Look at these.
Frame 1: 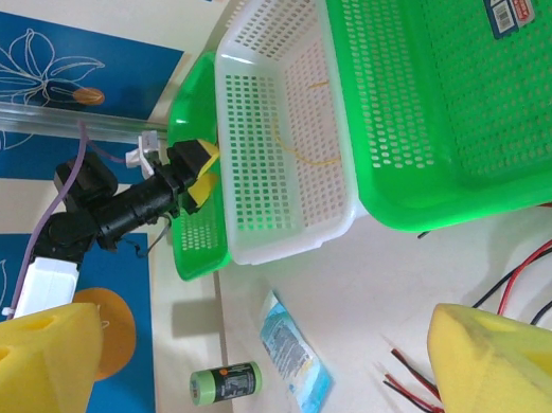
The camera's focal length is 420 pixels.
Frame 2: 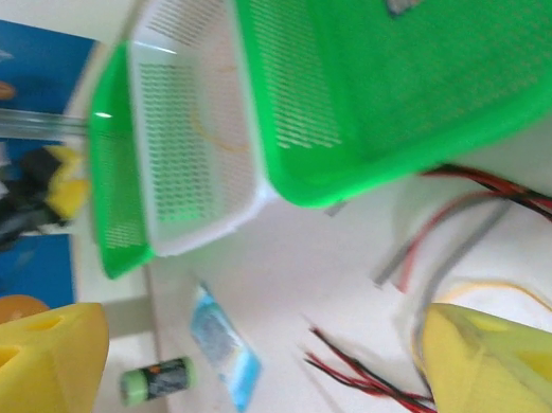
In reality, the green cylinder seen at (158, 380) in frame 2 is 5.0 cm wide.
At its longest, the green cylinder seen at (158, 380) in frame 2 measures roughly 11.3 cm.
